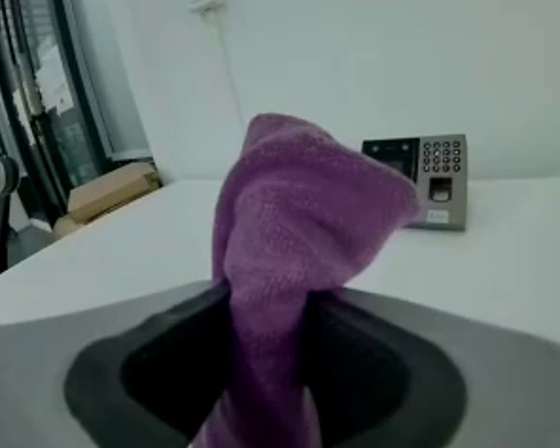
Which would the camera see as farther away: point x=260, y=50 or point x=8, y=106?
For point x=260, y=50 versus point x=8, y=106, the deeper object is point x=8, y=106.

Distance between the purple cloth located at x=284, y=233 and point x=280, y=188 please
Point x=280, y=188 lies at a distance from the purple cloth located at x=284, y=233 of about 16 millimetres.

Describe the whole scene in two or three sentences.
A purple cloth is gripped between two dark fingers in the foreground, over a white surface against a pale wall. A grey device with a keypad stands towards the back right. On the left are brown cardboard boxes near a window.

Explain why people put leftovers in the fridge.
The cold slows the growth of bacteria, so the food stays safe to eat for longer.

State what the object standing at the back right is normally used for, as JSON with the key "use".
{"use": "entering codes or scanning a fingerprint to check in or gain access"}

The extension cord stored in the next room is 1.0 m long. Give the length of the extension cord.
1.0 m

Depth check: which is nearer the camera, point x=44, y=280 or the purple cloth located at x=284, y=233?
In this photo, of point x=44, y=280 and the purple cloth located at x=284, y=233, the one closer to the camera is the purple cloth located at x=284, y=233.

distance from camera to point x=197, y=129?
In camera coordinates, point x=197, y=129 has a depth of 784 millimetres.

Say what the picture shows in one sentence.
A dark gripper holds a purple cloth above a white surface, with a grey keypad device behind it.

